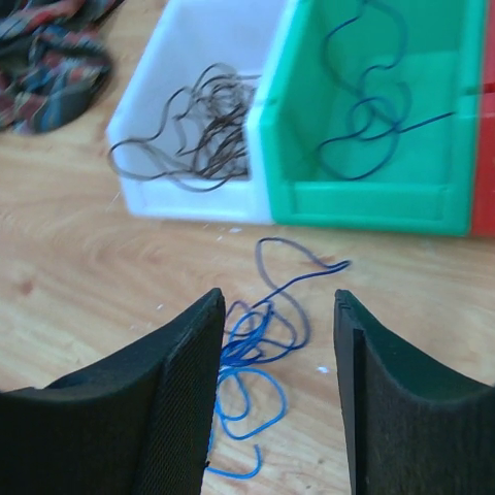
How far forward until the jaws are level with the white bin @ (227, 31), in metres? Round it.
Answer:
0.29 m.
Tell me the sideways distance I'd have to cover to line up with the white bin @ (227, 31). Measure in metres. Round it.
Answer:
Left 0.05 m.
